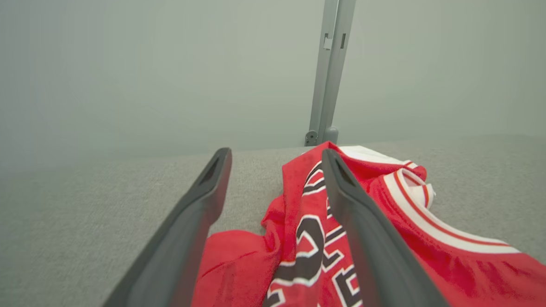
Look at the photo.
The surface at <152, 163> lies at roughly 32.1cm from the camera.
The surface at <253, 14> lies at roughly 48.2cm from the camera.
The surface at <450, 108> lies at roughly 70.0cm from the camera.
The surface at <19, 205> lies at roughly 24.3cm from the camera.
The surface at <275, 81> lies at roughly 57.3cm from the camera.
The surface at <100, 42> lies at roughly 46.5cm from the camera.
